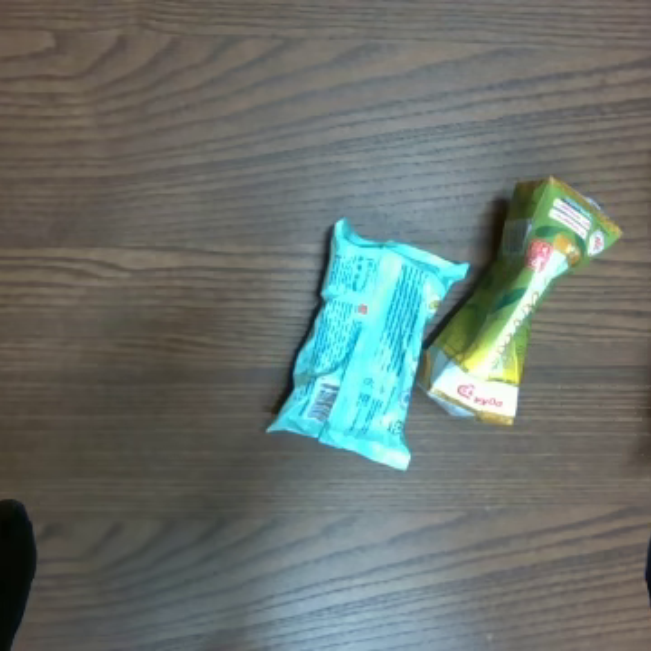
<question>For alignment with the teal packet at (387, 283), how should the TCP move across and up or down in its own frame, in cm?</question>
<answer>Right by 3.2 cm, down by 4.9 cm.</answer>
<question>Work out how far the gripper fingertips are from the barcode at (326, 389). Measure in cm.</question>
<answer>23.3 cm.</answer>
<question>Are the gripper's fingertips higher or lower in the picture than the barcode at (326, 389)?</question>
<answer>Lower.</answer>
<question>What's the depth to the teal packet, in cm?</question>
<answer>32.6 cm.</answer>
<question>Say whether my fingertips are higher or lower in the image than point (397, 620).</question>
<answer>Higher.</answer>
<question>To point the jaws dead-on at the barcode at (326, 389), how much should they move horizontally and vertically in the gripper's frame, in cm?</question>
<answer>Left by 0.2 cm, down by 10.4 cm.</answer>
